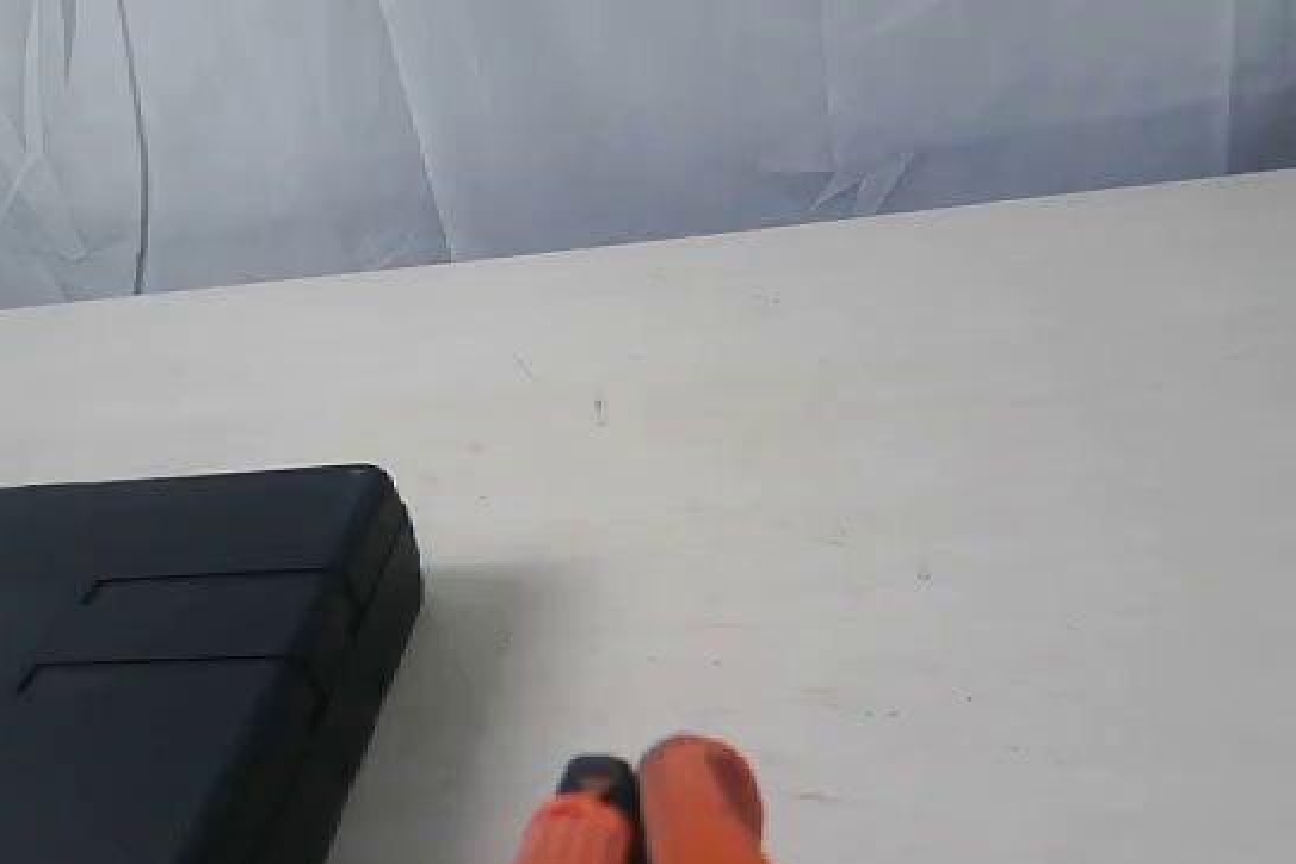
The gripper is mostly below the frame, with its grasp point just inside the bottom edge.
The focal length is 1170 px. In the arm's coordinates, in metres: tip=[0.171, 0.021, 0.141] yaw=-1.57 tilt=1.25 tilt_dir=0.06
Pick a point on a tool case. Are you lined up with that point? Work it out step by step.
Tool case: at (99, 743)
Where the gripper would land if lowered vertically: below the image
Error right in the image ≈ -0.154 m
Error up in the image ≈ 0.122 m
Image right, in the arm's axes = (cos(yaw), sin(yaw)) = (cos(-1.57), sin(-1.57)) = (0.001, -1.000)
Image up, in the arm's axes = (-sin(yaw), cos(yaw)) = (1.000, 0.001)
Move = error right · image right + error up · image up = -0.154 · (0.001, -1.000) + 0.122 · (1.000, 0.001) = (0.122, 0.154) m
Target = tip + move = (0.171, 0.021) + (0.122, 0.154) = (0.293, 0.175) m
Distance to move = √(0.122² + 0.154²) = 0.196 m
Lined up (within 0.02 m)? 0.196 ≥ 0.02, so no
